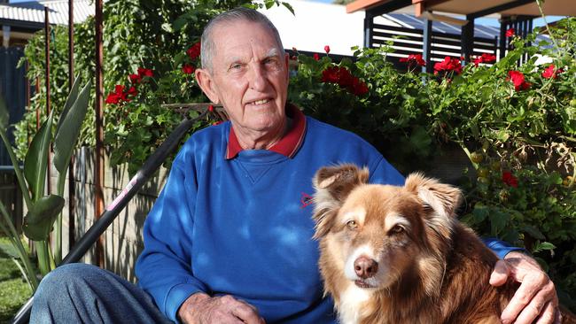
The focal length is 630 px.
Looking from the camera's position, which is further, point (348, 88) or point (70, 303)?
point (348, 88)

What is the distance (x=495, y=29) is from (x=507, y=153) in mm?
13670

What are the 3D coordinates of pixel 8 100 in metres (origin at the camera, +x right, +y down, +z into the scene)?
(-4.79, -1.05, 10.73)

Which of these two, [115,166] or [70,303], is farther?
[115,166]

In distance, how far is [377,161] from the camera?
2.13 meters

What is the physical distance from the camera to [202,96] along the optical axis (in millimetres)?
3963

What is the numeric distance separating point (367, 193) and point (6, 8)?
14.5 metres

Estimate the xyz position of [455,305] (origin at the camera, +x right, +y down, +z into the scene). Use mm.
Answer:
(456, 391, 1702)

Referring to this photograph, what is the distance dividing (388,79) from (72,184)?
2761mm

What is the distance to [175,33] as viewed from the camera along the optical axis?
191 inches

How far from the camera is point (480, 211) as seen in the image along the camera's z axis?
263 centimetres

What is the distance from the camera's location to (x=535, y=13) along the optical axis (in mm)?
10172

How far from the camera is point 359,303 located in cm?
181

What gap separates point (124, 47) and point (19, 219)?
5.14m

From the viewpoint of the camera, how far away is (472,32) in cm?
1080

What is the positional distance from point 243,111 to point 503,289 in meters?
1.07

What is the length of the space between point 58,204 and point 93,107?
297cm

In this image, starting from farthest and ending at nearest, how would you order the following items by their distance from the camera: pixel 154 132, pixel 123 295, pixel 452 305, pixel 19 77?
1. pixel 19 77
2. pixel 154 132
3. pixel 123 295
4. pixel 452 305

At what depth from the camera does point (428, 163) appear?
312 centimetres

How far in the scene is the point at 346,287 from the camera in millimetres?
1833

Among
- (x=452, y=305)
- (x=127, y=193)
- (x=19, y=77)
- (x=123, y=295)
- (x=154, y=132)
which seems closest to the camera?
(x=452, y=305)

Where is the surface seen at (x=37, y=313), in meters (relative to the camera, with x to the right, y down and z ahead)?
(-0.76, 0.46, 1.89)

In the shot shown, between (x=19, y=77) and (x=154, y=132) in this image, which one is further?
(x=19, y=77)
